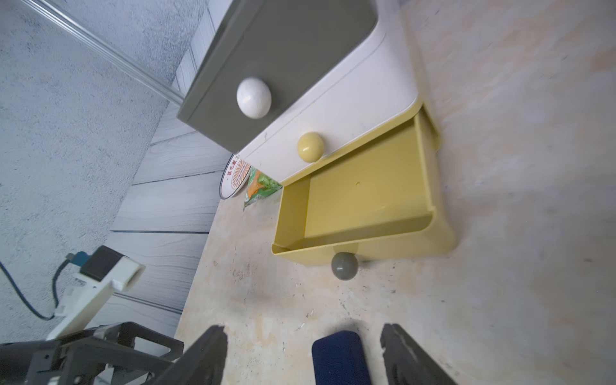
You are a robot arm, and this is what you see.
Express the location of the grey knob relative to the camera as a 3D vector in cm, with the axes being x right, y down, z forward.
(4.2, 5.6, 22.1)

